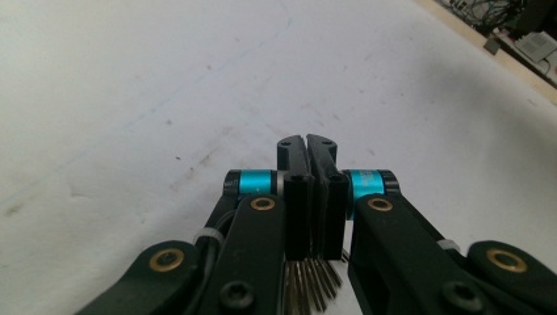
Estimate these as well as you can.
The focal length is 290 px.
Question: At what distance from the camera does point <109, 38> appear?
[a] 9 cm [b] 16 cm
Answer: b

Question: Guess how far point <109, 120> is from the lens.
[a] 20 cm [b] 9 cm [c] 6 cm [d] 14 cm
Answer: d

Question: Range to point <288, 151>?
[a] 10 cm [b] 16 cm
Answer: a

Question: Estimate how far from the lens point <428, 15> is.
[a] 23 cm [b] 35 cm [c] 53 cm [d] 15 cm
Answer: b

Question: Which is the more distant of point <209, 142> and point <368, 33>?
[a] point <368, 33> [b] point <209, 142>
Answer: a

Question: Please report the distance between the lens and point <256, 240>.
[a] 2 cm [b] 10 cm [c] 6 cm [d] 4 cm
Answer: c

